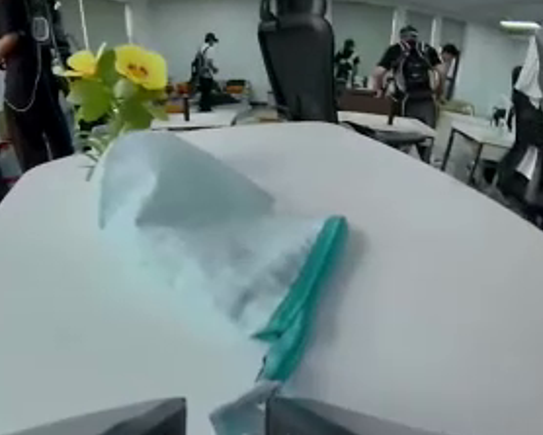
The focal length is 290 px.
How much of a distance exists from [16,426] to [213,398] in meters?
0.105

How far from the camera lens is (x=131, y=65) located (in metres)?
0.262

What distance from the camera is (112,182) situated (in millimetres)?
187

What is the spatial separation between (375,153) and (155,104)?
0.333 m

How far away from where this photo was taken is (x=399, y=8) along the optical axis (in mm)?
4702

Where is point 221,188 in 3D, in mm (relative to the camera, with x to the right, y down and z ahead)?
(-38, -23, 225)

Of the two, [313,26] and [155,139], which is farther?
[313,26]

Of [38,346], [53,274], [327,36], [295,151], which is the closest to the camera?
[38,346]

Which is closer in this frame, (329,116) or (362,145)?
(362,145)

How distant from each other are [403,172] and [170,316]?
0.353 m

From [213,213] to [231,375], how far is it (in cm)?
11.6

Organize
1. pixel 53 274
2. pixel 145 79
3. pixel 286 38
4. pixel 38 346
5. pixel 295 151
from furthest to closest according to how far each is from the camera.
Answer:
1. pixel 286 38
2. pixel 295 151
3. pixel 145 79
4. pixel 53 274
5. pixel 38 346

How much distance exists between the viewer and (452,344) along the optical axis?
0.517 feet

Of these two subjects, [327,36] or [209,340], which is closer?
[209,340]

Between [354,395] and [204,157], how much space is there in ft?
0.629

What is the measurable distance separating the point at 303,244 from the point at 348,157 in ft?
0.878

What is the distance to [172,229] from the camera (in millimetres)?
183

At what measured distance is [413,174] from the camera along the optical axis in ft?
1.279

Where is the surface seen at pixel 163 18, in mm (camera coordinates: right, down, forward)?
(-1868, -3791, 4793)

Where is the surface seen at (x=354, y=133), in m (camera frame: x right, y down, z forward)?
(0.159, -0.161, 0.560)

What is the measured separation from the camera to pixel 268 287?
0.168 m

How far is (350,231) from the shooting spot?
0.844 feet

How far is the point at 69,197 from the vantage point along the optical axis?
306 millimetres
